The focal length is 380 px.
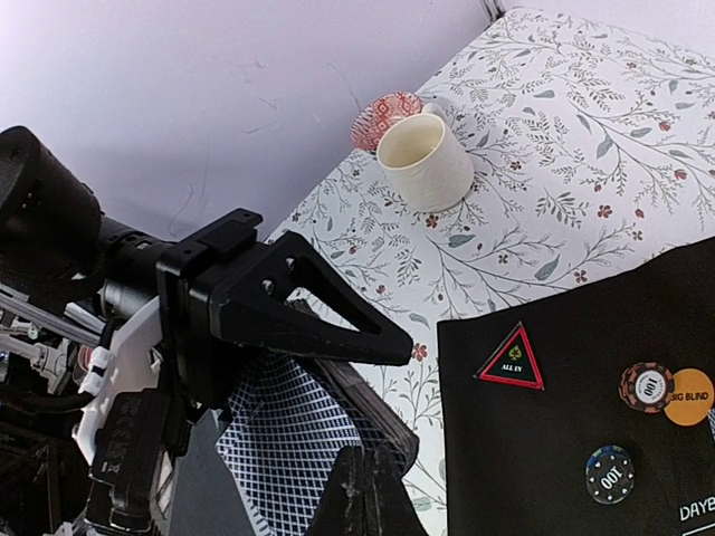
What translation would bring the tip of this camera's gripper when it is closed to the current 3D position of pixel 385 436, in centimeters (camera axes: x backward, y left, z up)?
(-2.8, -0.8, -0.6)

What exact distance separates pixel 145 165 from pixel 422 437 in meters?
0.56

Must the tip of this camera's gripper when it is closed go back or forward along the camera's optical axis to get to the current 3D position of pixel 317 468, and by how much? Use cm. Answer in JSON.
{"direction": "forward", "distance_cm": 3.5}

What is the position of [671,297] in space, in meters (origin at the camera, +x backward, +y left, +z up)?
(-0.262, -0.281, -0.029)

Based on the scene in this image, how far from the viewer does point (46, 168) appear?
0.12m

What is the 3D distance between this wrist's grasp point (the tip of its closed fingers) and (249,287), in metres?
0.07

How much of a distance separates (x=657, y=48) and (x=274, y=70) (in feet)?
1.94

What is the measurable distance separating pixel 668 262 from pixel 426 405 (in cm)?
27.7

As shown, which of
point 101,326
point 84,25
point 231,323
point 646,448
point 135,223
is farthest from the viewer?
point 101,326

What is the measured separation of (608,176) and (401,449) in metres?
0.38

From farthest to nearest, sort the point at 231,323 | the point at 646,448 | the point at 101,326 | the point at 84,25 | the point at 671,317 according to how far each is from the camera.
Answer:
the point at 101,326
the point at 84,25
the point at 671,317
the point at 646,448
the point at 231,323

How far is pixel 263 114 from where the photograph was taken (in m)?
0.58

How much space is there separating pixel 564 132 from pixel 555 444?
1.173ft

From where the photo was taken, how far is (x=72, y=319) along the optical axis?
58.0cm

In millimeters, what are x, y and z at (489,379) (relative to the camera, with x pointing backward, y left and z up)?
(-334, -122, -106)

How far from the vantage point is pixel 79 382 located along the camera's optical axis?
69.4 cm

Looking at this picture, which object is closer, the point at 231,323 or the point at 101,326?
the point at 231,323

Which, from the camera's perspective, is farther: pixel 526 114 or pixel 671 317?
pixel 526 114

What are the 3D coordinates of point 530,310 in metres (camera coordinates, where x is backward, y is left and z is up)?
(-0.344, -0.165, -0.044)

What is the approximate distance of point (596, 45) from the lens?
43.4 cm

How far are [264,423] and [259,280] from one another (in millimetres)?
64

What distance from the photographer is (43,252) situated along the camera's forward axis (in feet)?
0.40

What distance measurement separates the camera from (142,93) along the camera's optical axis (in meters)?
0.47

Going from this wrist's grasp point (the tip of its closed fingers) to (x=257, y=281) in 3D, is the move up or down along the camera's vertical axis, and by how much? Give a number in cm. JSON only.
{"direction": "up", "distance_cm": 4.6}

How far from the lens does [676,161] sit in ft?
1.01

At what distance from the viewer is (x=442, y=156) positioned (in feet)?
1.32

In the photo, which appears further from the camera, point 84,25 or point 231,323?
point 84,25
